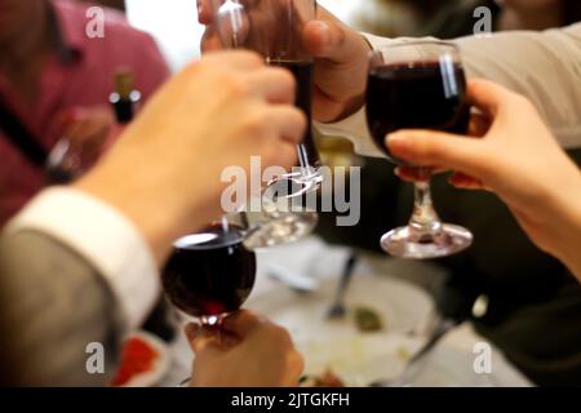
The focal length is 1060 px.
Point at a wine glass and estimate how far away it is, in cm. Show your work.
Position in the image: (418, 106)
Opposite edges: (413, 41), (426, 256)
Apparent size = sqrt((426 - 413)^2 + (256 - 41)^2) = 215 px
Physical size ≈ 14.5 cm
Depth = focal length * physical size / apparent size = 1060 * 14.5 / 215 = 71.5 cm
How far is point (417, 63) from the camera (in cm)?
72.3
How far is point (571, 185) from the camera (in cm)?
69.7
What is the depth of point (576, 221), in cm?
70.8
